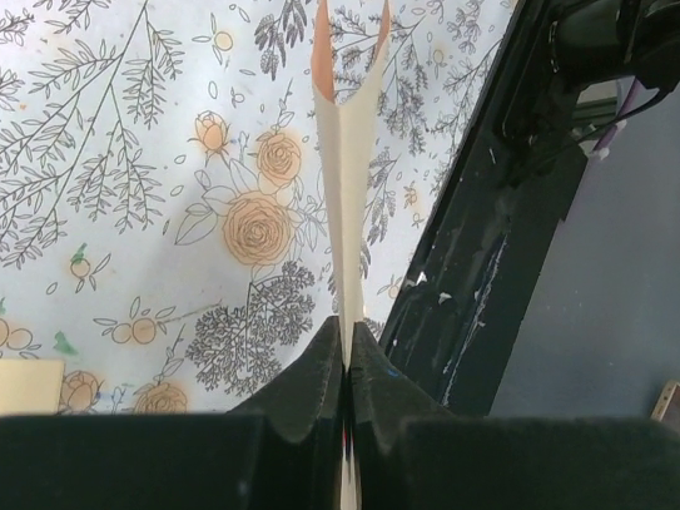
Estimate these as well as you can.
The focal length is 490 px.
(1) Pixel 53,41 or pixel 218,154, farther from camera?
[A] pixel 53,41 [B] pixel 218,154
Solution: [B]
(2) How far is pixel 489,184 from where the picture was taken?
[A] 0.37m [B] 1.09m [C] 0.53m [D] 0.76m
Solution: [A]
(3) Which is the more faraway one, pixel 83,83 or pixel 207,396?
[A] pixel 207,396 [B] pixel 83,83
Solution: [A]
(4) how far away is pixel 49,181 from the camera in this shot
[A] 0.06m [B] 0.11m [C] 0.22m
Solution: [C]
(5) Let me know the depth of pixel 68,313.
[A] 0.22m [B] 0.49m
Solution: [A]
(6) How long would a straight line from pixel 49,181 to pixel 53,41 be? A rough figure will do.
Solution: 0.06m
